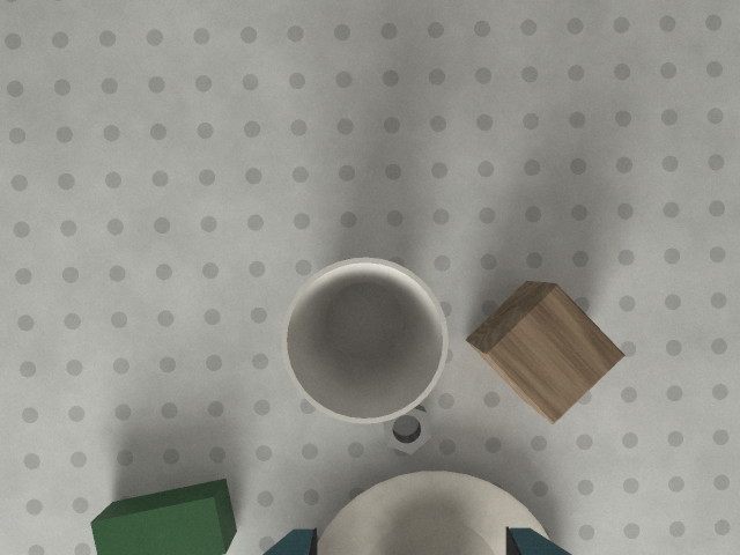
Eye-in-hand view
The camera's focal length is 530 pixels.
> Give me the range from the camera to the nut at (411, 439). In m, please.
0.386 m
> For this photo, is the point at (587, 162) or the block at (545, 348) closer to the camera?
the block at (545, 348)
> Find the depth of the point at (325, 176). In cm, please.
39.2 cm
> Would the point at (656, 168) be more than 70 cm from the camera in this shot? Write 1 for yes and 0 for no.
0
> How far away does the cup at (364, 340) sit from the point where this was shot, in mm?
391 mm
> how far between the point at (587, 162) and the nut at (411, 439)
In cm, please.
24.3 cm
